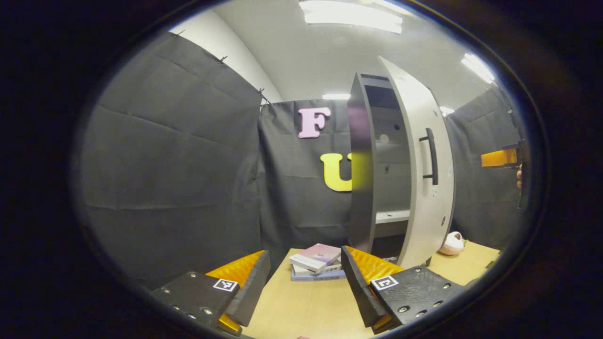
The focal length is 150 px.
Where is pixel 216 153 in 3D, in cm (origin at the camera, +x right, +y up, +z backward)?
(-50.0, 12.0, -78.0)

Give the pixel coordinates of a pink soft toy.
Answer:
(453, 242)

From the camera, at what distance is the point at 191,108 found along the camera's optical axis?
0.572 metres

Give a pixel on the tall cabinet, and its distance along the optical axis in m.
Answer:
[360, 165], 0.601 m

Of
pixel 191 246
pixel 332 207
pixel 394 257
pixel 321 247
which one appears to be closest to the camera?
pixel 394 257

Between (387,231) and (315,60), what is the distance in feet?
9.306

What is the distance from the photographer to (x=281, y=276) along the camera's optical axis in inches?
20.28

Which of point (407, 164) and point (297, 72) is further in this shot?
point (297, 72)

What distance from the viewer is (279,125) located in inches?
51.21

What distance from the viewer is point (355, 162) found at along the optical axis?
2.259ft

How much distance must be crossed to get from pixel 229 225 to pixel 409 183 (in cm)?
109.1

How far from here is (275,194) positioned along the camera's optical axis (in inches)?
43.59

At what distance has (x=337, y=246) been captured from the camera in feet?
3.132

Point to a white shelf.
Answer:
[393,216]

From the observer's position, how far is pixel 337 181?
1082mm

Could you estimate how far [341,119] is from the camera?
4.062 feet

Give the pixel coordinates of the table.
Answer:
(301, 310)

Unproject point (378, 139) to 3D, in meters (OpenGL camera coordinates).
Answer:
(0.427, 0.199, -0.739)

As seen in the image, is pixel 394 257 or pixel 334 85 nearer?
pixel 394 257

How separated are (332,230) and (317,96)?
3.219 metres

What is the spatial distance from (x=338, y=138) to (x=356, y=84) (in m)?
0.676
